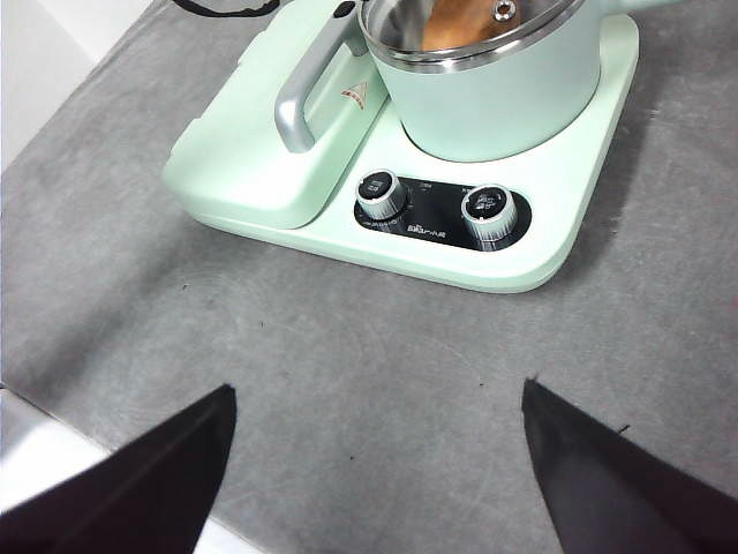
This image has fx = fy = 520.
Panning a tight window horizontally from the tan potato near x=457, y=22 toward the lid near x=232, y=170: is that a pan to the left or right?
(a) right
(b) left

(b)

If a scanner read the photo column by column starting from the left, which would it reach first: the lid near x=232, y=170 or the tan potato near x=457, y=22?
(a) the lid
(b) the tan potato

(a)

